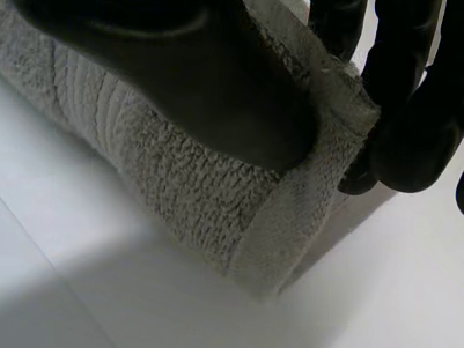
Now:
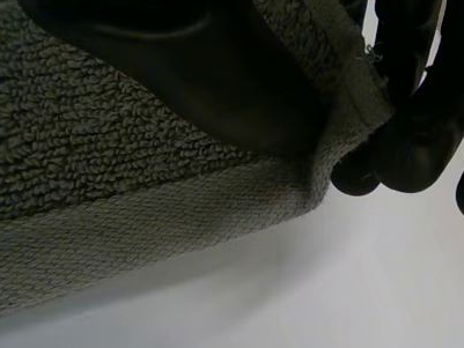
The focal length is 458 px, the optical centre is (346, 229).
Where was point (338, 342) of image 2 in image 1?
[435, 311]
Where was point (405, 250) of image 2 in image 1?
[459, 236]
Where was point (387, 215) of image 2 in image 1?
[437, 214]
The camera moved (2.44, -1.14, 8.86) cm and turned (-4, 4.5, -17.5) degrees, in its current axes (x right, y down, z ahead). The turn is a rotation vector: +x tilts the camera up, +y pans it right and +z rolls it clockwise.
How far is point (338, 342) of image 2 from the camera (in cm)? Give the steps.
Same point in image 1: (435, 311)
Lens distortion: small
With the camera's turn undone = (435, 311) rotated by (4, -4.5, 17.5) degrees = (375, 295)
Parallax in y = 295 - 342 = -47 px
Pixels from centre = 295 - 229 = 66 px
Depth = (focal length · move down - pixels from centre · move ahead) / parallax = (458 · (-1.14) - 66 · 8.86) / (-47) = (-522.12 - 584.76) / (-47) = -1106.88 / (-47) = 23.6 cm
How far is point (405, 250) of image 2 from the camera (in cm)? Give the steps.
Same point in image 1: (459, 236)
Lens distortion: small
With the camera's turn undone = (459, 236) rotated by (4, -4.5, 17.5) degrees = (420, 232)
Parallax in y = 232 - 250 = -18 px
Pixels from centre = 232 - 229 = 3 px
Depth = (focal length · move down - pixels from centre · move ahead) / parallax = (458 · (-1.14) - 3 · 8.86) / (-18) = (-522.12 - 26.58) / (-18) = -548.7 / (-18) = 30.5 cm
